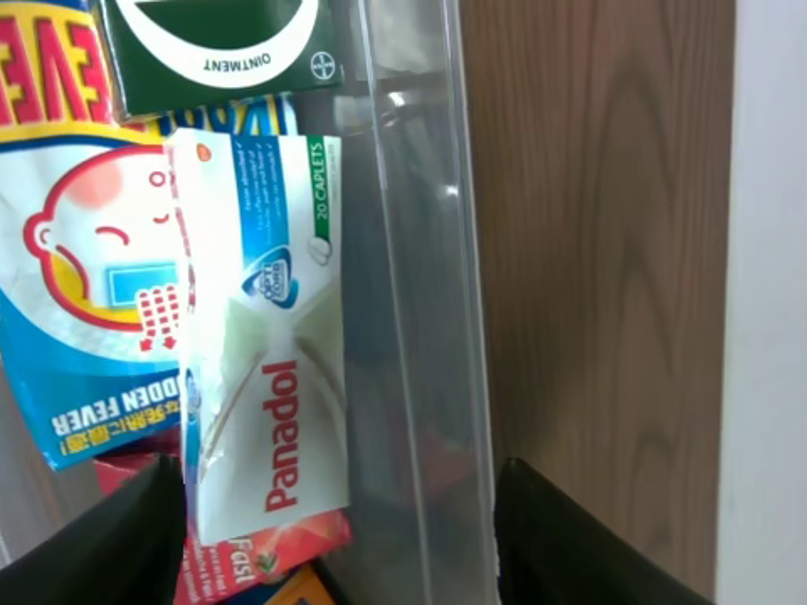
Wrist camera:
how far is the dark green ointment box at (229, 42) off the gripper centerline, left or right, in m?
Left: 0.030 metres

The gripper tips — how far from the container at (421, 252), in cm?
17.9 centimetres

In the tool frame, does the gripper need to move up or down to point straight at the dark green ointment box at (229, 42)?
Up

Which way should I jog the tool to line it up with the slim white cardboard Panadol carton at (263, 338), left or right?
Left

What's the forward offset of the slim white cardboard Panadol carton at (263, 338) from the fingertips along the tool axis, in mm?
69 millimetres

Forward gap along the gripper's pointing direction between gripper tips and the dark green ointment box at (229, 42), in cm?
8.7 centimetres

